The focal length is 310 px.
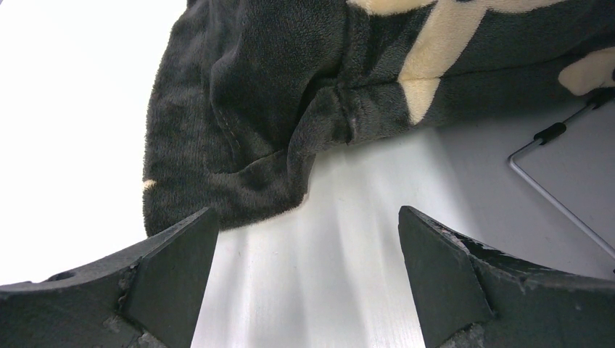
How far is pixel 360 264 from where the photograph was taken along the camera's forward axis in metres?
0.197

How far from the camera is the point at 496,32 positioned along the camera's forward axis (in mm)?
182

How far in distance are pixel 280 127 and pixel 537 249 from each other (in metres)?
0.192

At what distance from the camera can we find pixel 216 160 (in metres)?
0.216

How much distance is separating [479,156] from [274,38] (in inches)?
7.11

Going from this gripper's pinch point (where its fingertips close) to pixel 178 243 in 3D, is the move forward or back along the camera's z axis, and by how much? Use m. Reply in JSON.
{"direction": "back", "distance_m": 0.046}

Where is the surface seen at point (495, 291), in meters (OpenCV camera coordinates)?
(0.043, 0.027, 0.072)

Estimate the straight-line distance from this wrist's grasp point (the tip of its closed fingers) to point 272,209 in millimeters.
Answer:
57

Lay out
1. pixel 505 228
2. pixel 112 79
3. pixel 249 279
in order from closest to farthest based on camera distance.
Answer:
pixel 249 279 → pixel 505 228 → pixel 112 79

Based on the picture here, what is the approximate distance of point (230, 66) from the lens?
188mm

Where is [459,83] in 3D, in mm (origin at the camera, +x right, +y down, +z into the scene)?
(98, -62, 208)

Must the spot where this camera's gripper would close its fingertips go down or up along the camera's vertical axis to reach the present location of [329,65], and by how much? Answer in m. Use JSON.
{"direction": "up", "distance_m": 0.079}

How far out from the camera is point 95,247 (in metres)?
0.187

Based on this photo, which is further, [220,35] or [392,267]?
[220,35]

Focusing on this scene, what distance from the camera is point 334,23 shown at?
0.514 ft

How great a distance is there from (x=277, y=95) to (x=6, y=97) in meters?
0.216

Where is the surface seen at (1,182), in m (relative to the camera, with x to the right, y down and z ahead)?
(-0.203, 0.005, 0.202)

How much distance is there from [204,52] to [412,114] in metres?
0.166

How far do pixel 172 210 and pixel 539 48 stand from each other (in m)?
0.258

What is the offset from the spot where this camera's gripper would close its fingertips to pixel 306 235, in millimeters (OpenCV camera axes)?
(-2, 21, 54)

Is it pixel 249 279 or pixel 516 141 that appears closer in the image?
pixel 249 279

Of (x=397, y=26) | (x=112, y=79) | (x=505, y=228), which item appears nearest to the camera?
(x=397, y=26)

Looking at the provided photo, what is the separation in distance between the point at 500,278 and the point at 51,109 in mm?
297

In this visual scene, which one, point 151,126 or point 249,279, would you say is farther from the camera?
point 151,126

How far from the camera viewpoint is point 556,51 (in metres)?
0.212

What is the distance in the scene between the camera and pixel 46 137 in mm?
220

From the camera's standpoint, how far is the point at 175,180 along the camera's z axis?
205 mm
